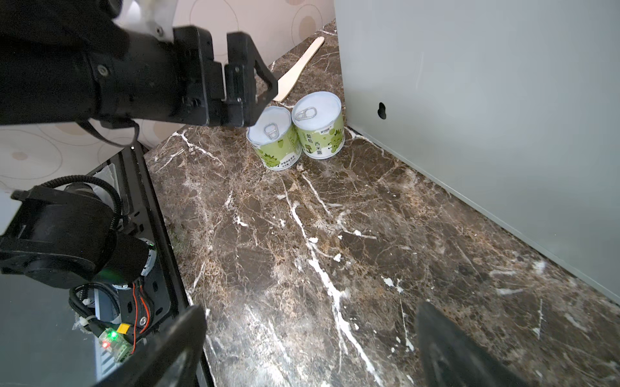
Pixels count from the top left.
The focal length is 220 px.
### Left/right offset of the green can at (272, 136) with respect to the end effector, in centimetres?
5.1cm to the left

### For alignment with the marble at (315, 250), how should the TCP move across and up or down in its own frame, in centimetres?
1.0cm to the right and 10.5cm down

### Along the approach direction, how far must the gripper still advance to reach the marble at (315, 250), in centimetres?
15.9cm

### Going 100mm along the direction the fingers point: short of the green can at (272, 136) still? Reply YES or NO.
YES

